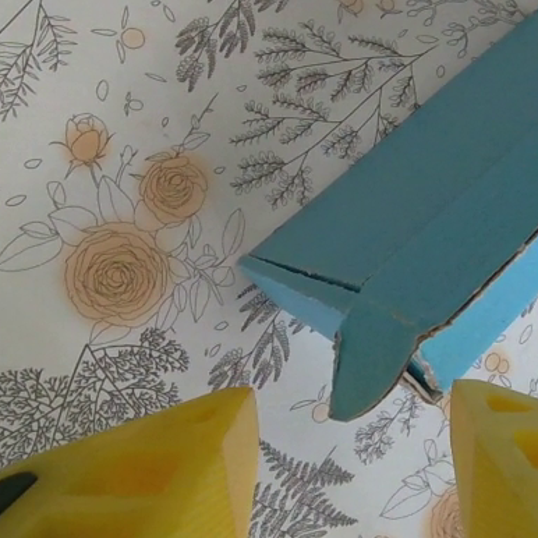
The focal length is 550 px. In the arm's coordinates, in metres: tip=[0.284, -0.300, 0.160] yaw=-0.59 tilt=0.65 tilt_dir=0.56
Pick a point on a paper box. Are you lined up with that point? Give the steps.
Paper box: pixel (417, 257)
Going straight down, the gripper lands at: (250, 334)
Gap right in the image: about 0.025 m
Gap up in the image: about 0.027 m
Image right, in the arm's axes = (cos(yaw), sin(yaw)) = (cos(-0.59), sin(-0.59)) = (0.831, -0.556)
Image up, in the arm's axes = (-sin(yaw), cos(yaw)) = (0.556, 0.831)
Move = gap right * image right + gap up * image up = 0.025 * (0.831, -0.556) + 0.027 * (0.556, 0.831) = (0.036, 0.009) m
Target = tip + move = (0.284, -0.300) + (0.036, 0.009) = (0.320, -0.291) m
Distance to move = sqrt(0.036^2 + 0.009^2) = 0.037 m
Lined up (within 0.02 m)? 0.037 >= 0.02, so no
